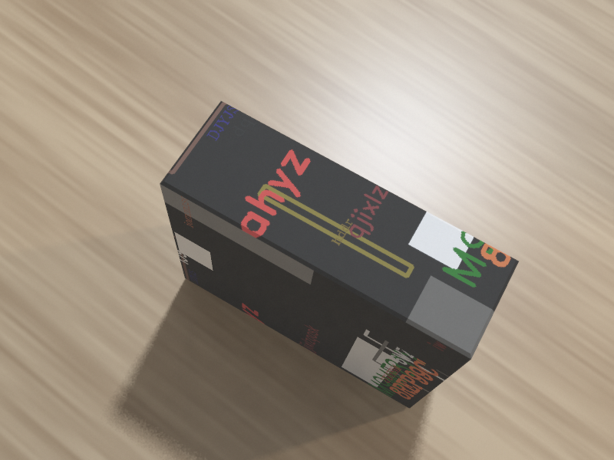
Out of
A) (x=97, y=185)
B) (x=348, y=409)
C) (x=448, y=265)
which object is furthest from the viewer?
(x=97, y=185)

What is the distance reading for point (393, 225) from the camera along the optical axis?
17.4cm

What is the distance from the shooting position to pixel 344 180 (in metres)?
0.177

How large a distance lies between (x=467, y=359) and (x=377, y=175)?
10.6 cm

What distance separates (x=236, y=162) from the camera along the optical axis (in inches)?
6.98

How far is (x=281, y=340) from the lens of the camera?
0.235 meters

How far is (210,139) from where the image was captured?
17.9 cm

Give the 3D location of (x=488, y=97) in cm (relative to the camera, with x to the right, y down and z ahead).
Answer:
(6.7, -4.9, 27.5)

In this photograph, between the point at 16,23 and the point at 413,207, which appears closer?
the point at 413,207

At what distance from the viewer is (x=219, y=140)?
0.179m

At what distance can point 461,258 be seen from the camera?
0.172 m

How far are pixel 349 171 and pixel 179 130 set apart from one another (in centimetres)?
10.1

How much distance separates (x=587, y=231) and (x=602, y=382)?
0.052m

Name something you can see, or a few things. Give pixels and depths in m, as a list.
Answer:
- box (330, 257): 0.170 m

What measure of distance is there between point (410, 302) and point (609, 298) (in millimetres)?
112

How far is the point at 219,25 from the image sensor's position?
27.9 cm

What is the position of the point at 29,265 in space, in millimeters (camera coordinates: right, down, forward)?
(-89, 11, 238)
